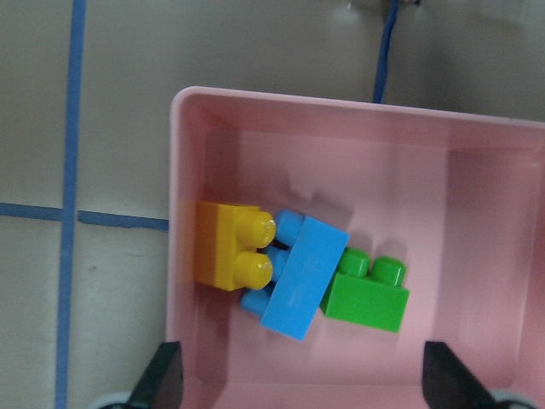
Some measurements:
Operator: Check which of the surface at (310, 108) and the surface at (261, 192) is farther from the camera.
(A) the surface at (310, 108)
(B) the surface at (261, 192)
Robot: (B)
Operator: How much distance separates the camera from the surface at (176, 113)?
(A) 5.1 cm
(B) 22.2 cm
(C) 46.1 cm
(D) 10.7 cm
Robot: (B)
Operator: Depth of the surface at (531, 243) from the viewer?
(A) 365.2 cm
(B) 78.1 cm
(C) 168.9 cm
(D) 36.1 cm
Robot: (D)
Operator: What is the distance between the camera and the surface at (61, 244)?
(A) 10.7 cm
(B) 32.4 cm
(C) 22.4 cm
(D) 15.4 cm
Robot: (B)
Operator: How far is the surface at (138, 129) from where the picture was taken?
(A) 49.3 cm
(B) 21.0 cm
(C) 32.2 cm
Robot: (C)
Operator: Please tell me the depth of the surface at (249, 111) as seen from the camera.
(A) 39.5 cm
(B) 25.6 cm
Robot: (B)
